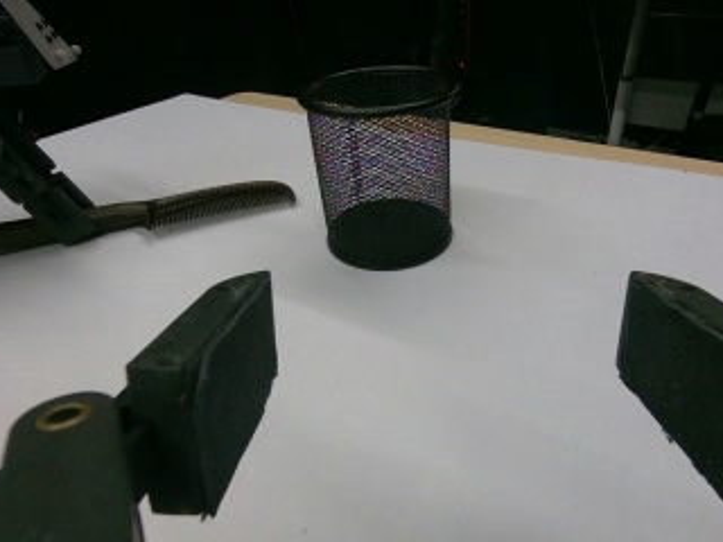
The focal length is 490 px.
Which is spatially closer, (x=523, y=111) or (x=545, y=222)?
(x=545, y=222)

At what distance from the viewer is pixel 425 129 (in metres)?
0.253

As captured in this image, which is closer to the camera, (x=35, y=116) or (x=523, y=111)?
(x=35, y=116)

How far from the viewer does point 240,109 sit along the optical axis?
592 millimetres

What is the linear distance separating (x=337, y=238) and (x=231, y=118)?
1.088ft

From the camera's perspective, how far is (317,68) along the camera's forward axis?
1.625 meters

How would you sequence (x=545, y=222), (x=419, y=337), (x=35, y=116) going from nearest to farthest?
(x=419, y=337) → (x=545, y=222) → (x=35, y=116)

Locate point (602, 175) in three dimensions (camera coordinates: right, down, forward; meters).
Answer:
(0.191, -0.076, 0.373)

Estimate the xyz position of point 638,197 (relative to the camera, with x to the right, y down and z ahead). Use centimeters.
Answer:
(20.1, -5.3, 33.9)

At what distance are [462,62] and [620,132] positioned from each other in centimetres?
74.4

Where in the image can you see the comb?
(211, 204)

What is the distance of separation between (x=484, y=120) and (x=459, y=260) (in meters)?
1.947

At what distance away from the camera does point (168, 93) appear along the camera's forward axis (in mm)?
1487

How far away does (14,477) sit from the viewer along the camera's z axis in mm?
52

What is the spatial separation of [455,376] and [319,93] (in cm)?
17.7

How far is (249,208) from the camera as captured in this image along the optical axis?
1.253 feet

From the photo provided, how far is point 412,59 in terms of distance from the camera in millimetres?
1582

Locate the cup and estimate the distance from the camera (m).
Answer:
[382,163], 0.258 m

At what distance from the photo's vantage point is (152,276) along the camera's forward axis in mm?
319
